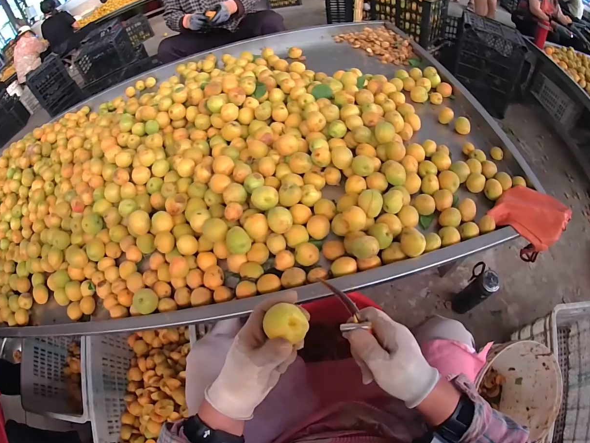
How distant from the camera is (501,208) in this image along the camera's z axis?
0.54 m

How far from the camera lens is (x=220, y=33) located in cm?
128.7

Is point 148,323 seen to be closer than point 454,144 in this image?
Yes

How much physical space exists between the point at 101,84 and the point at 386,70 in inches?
69.18

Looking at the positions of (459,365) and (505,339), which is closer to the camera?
(459,365)

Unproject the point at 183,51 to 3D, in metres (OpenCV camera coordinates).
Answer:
(-0.501, -0.789, 1.148)

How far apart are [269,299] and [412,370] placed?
180mm

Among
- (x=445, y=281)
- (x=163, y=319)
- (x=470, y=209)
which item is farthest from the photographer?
(x=445, y=281)

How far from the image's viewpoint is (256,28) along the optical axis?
115.3 centimetres

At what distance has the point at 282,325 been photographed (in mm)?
299

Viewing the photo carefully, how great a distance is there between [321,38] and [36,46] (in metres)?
3.65

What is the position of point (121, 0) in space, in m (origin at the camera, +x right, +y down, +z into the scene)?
(-2.039, -2.715, 2.396)

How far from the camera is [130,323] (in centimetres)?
48.4

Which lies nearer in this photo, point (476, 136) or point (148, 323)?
point (148, 323)

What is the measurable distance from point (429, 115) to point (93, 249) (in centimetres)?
95.4

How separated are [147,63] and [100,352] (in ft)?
5.95

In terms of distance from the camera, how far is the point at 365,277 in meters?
0.49

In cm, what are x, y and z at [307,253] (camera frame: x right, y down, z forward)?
(2.2, 5.7, 54.0)

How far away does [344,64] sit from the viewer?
3.109 feet

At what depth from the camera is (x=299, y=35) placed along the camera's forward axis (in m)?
1.05

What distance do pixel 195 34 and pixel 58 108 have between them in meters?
1.47

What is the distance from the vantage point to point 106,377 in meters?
0.65

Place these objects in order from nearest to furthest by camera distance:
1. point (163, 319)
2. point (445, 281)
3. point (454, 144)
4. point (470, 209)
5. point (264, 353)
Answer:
point (264, 353) → point (163, 319) → point (470, 209) → point (454, 144) → point (445, 281)
